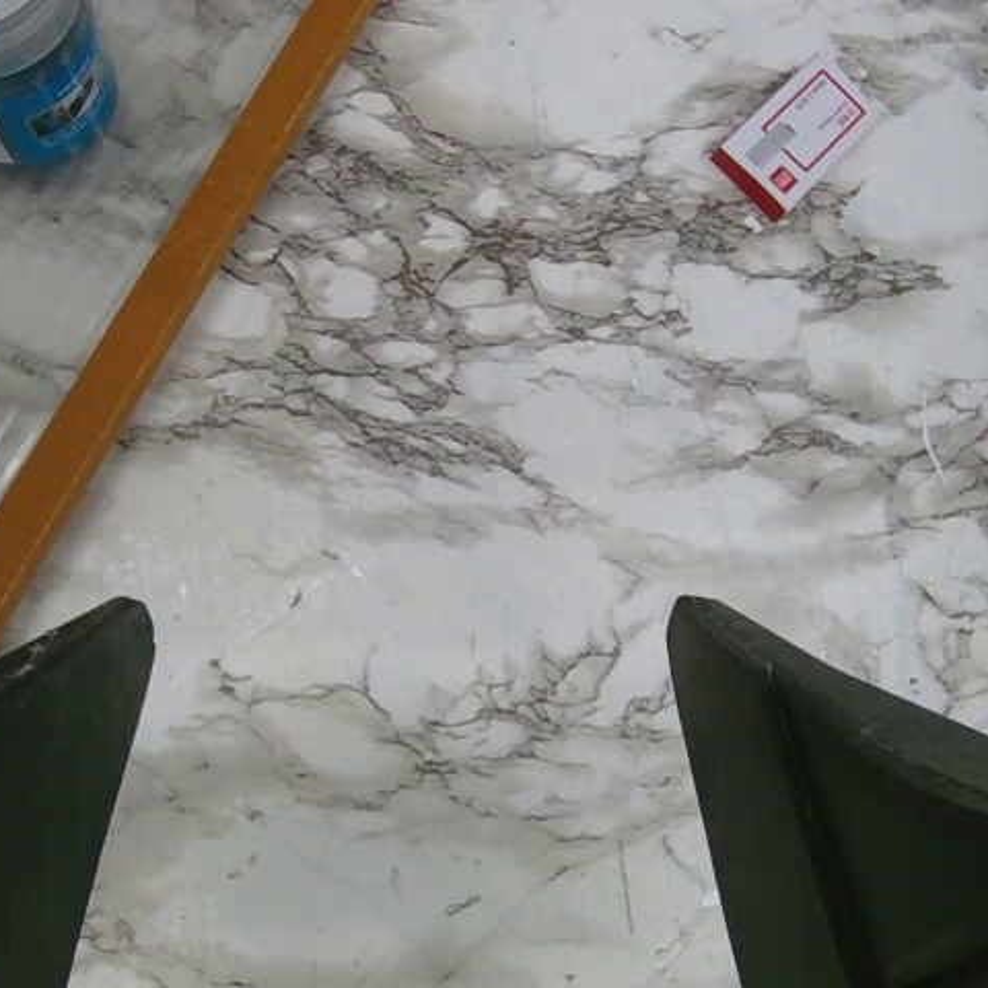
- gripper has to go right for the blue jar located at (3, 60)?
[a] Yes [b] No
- [b] No
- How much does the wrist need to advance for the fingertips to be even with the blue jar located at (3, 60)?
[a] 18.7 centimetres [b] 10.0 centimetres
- [a] 18.7 centimetres
